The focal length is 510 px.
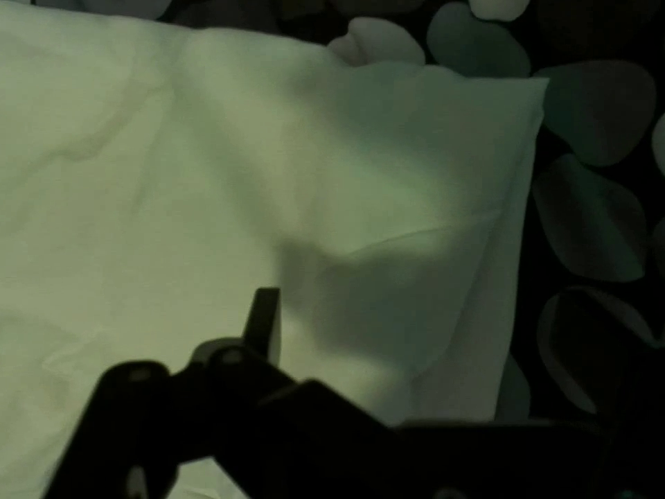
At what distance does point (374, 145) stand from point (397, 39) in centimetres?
6.4

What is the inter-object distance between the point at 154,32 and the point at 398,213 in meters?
0.142

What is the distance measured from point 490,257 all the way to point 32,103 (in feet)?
0.714

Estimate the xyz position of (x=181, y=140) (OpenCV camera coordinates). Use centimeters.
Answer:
(-6.7, -4.8, 22.3)

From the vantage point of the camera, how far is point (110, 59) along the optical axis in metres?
0.233

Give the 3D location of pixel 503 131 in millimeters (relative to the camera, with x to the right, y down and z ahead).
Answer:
(65, -45, 195)

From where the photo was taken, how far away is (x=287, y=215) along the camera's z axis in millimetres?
213

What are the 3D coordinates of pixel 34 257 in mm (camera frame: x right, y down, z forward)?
(-144, 4, 242)

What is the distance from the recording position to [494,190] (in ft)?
0.639

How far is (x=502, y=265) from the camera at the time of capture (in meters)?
0.197

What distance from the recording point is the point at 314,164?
209mm

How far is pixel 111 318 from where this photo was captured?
0.805 feet

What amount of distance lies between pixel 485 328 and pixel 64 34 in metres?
0.233

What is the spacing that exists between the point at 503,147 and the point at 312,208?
78mm

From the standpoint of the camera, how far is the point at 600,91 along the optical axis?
221mm

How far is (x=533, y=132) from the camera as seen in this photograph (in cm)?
19.8

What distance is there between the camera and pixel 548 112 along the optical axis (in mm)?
223

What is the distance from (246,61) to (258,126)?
30mm
